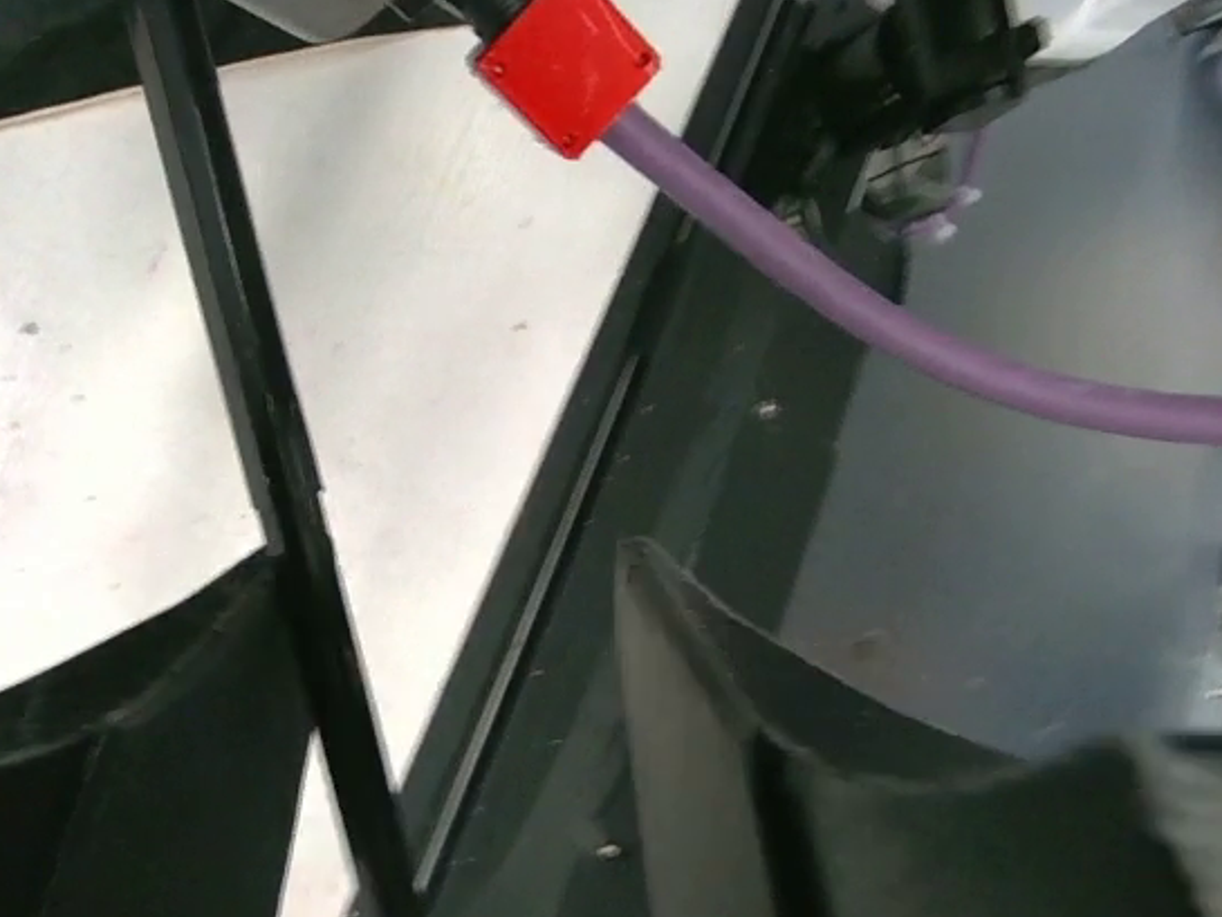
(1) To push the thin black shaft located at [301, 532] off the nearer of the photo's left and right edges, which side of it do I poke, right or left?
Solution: Right
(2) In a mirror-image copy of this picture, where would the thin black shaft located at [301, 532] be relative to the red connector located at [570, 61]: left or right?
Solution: Right
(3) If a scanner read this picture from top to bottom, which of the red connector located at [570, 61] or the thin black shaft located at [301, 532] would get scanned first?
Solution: The red connector
